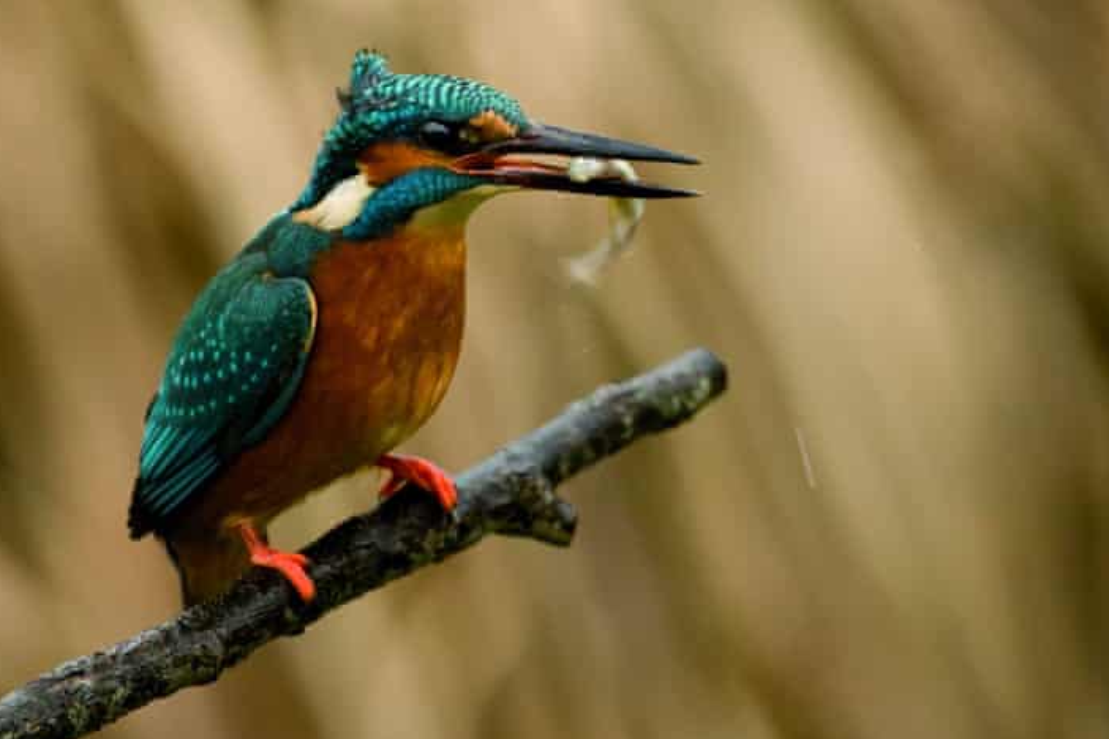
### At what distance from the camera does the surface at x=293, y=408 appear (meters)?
0.627 m

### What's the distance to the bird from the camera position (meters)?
0.614 m

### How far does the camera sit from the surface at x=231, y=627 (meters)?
0.620 m

